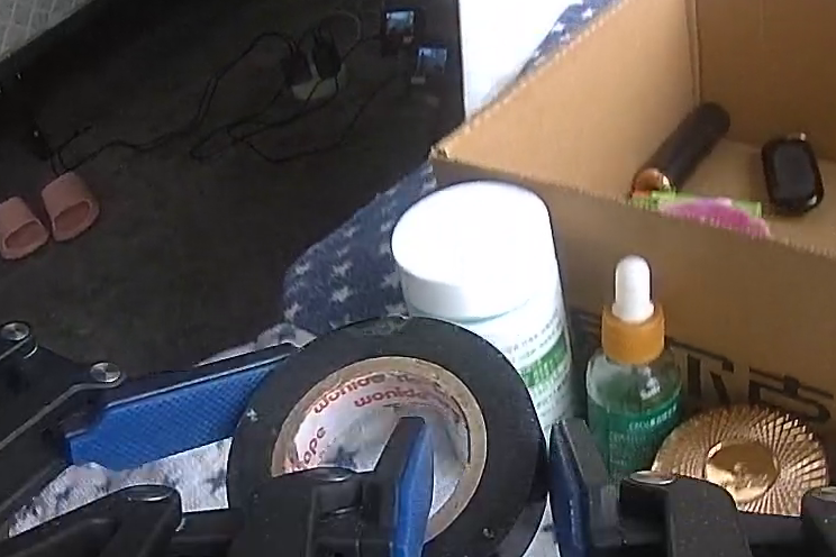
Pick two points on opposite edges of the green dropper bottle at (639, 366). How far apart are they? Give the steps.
Physical span ≈ 3.0 cm
Opposite edges: (588, 366), (677, 366)
Span in the image = 677 - 588 = 89 px
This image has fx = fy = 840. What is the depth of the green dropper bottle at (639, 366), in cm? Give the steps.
Distance from the camera = focal length · physical span / span in the image = 840 · 3.0 / 89 = 28.3 cm
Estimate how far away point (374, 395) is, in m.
0.155
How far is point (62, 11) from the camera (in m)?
1.758
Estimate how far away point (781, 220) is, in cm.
41.0
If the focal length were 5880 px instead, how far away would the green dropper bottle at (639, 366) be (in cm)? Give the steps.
Distance from the camera = focal length · physical span / span in the image = 5880 · 3.0 / 89 = 198.2 cm
